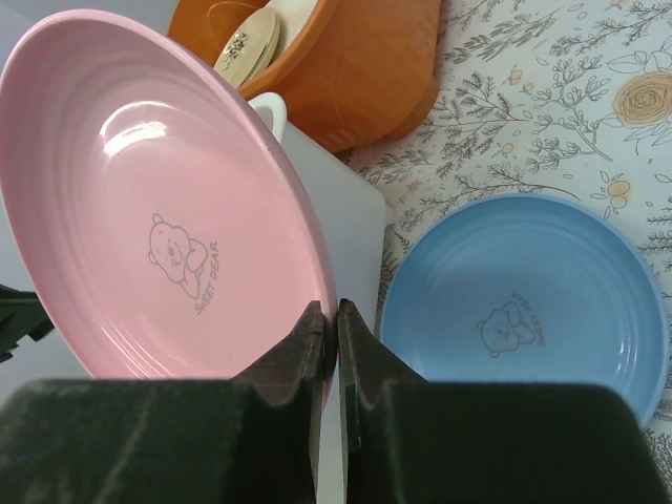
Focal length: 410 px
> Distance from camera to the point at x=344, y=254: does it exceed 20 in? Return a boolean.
False
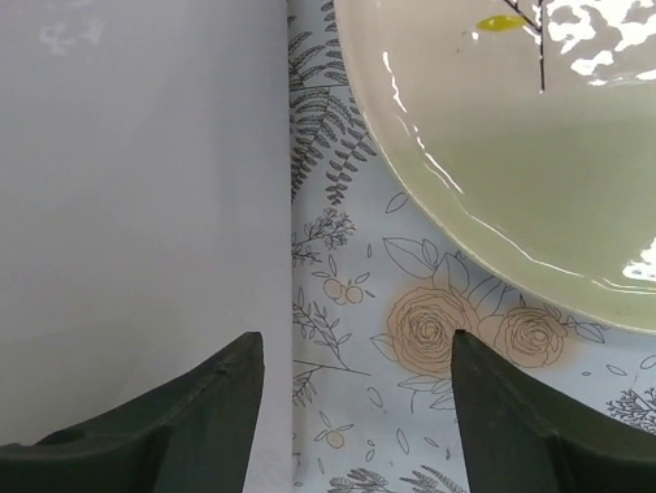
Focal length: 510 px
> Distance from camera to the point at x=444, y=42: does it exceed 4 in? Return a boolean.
True
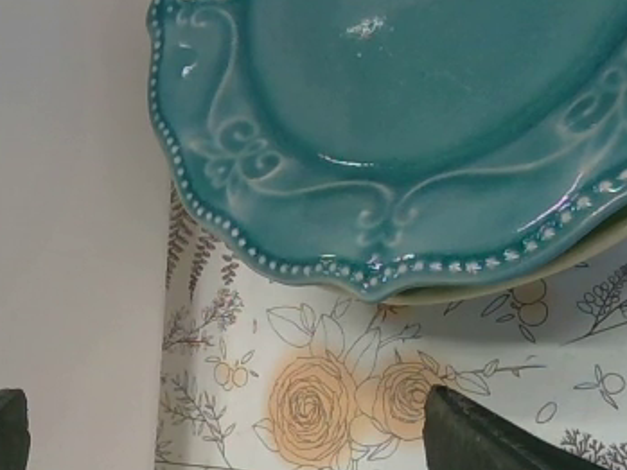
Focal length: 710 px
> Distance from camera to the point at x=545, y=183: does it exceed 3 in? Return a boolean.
True
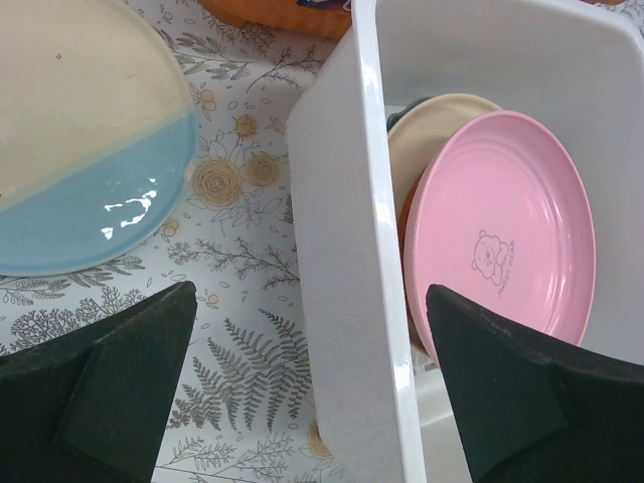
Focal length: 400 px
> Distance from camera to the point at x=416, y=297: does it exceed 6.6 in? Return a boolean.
True
